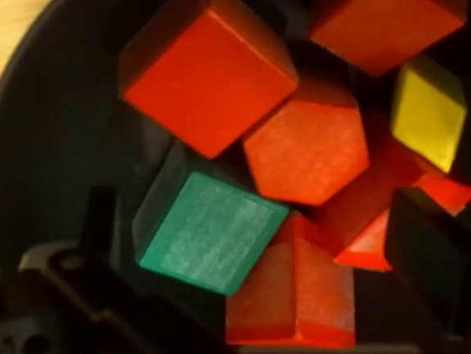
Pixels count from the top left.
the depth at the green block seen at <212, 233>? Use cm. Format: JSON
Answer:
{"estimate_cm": 19.4}
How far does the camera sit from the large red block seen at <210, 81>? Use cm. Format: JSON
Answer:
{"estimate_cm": 16.6}
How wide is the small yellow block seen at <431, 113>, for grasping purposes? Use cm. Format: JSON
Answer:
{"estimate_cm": 2.3}
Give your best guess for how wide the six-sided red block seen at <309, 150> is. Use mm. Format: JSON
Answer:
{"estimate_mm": 40}
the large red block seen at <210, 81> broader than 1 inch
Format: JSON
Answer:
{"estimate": true}
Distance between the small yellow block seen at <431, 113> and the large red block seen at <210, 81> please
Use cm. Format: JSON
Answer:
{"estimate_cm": 6.9}
